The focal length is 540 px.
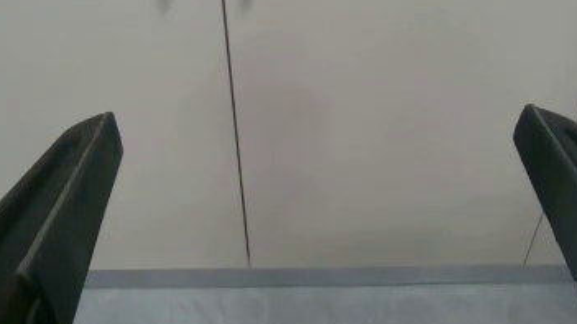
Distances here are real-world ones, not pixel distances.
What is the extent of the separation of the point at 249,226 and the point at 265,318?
185mm

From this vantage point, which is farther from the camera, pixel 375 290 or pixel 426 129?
pixel 375 290

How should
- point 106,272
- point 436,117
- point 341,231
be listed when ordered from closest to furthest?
point 436,117
point 341,231
point 106,272

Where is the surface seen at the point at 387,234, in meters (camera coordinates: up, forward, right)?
(-0.098, 0.733, 0.135)

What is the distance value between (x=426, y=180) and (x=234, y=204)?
246 millimetres

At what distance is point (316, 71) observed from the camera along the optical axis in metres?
0.57

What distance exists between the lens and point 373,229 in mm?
727

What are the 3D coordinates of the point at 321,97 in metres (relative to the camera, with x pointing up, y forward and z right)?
(0.072, 0.596, 0.037)

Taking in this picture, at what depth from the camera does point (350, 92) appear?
1.942 feet

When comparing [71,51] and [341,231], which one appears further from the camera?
[341,231]

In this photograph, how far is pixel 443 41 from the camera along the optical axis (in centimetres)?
55.5

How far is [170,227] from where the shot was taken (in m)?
0.72

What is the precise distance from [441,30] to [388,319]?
459 millimetres

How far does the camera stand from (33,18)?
52.9cm

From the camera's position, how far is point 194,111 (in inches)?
23.69

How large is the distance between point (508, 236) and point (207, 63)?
0.47m

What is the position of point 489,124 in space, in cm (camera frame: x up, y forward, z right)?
(4.4, 62.1, 23.3)

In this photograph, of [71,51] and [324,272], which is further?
[324,272]

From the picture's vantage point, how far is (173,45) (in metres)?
0.55

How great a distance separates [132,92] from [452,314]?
0.57 meters

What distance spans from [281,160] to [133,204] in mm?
203

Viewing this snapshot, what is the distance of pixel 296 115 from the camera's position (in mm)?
609

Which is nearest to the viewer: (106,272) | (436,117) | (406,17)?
(406,17)
